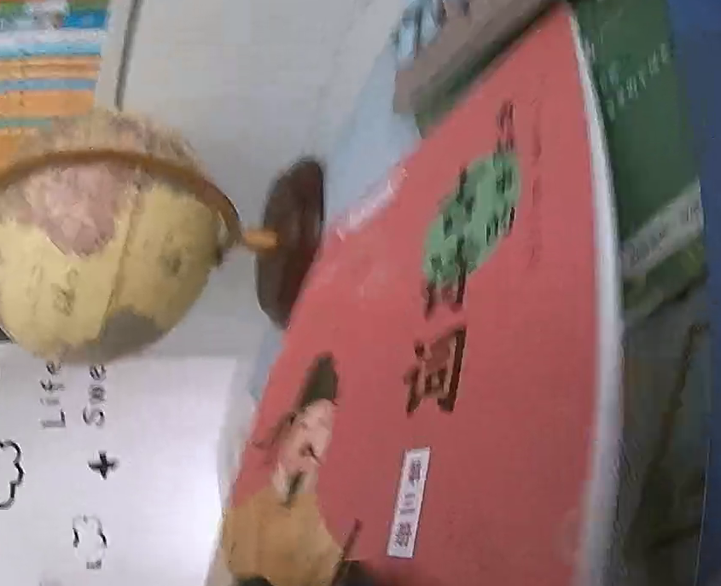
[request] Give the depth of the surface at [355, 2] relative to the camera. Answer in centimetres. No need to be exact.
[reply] About 37 cm
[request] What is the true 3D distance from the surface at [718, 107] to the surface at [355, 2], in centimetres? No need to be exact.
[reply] About 35 cm
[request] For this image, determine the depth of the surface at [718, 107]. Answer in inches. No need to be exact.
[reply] About 3 in
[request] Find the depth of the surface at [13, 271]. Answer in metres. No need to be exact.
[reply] About 0.28 m
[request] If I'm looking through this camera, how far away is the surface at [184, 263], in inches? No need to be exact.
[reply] About 13 in
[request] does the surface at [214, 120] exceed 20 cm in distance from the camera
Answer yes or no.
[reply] Yes
